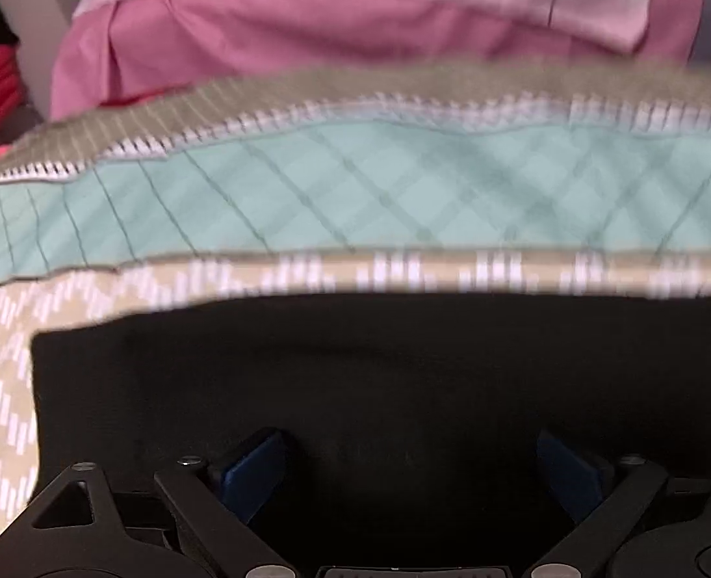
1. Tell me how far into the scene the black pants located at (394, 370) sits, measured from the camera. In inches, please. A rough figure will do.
7 inches.
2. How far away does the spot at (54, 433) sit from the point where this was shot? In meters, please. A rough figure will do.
0.18 meters.
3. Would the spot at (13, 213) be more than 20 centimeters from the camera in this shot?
Yes.
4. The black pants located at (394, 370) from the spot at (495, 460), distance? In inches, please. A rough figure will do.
2 inches.
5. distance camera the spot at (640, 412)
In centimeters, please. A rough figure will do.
14 centimeters.
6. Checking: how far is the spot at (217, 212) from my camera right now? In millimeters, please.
224 millimeters.
